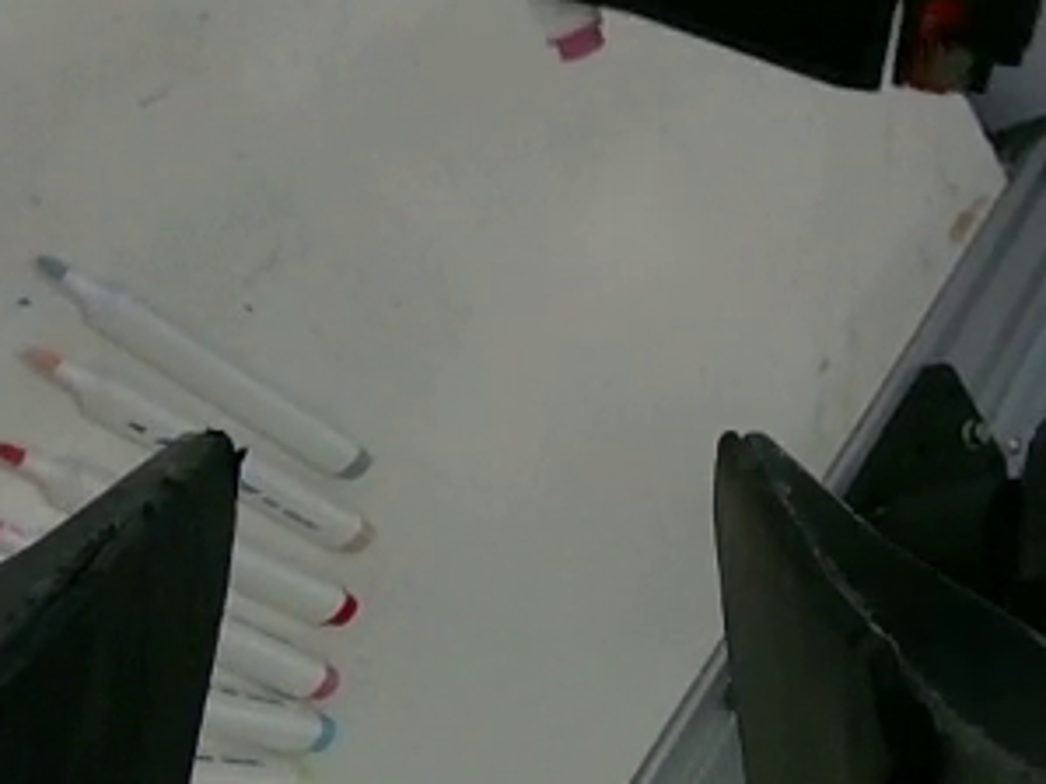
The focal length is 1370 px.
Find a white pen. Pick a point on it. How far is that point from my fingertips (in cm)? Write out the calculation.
Where the fingertips would meet: pixel (492, 443), depth: about 14.8 cm
White pen: pixel (113, 309), depth: about 36.7 cm
Forward = object depth - fingertip depth = 36.7 - 14.8 = 21.9 cm
Right of the fingertips: about -11.4 cm
Down from the fingertips: about 0.0 cm
Straight-line distance = sqrt(forward^2 + right^2 + down^2) = sqrt(21.9^2 + (-11.4)^2 + 0.0^2) = 24.7 cm
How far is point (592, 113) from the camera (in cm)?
51.7
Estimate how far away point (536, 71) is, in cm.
50.1
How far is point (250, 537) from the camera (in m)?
0.381
